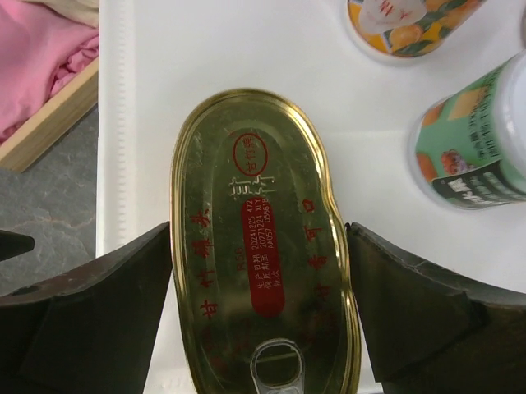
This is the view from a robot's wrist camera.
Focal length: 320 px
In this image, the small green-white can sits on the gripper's right.
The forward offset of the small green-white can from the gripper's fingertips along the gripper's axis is 26 millimetres.
